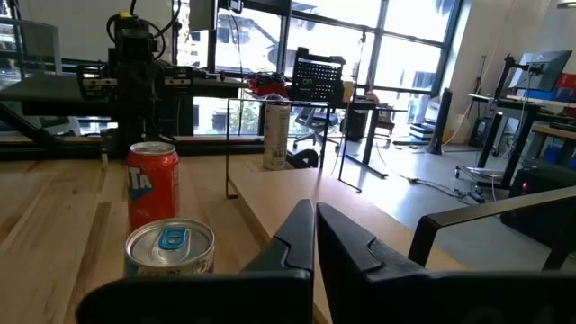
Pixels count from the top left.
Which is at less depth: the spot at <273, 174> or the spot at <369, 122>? spot at <273, 174>
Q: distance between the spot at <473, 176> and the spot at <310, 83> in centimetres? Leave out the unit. 229
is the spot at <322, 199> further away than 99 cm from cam no
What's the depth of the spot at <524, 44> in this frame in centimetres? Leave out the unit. 475
